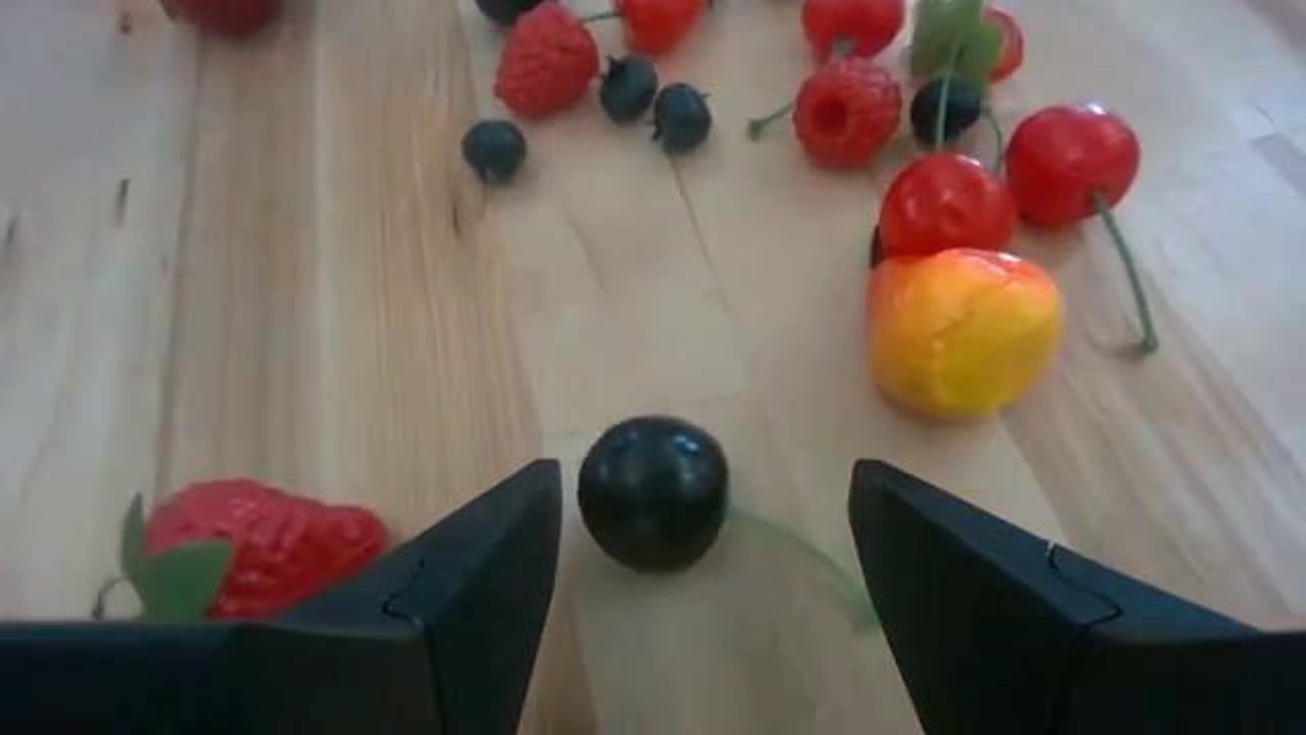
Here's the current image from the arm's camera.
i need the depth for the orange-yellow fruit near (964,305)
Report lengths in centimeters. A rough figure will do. About 11 centimeters from the camera.
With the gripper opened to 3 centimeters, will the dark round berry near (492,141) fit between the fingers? Yes.
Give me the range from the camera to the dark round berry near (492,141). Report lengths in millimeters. Looks like 153 millimeters.
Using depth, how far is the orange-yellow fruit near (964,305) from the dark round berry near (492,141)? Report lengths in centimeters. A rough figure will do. That's roughly 11 centimeters.
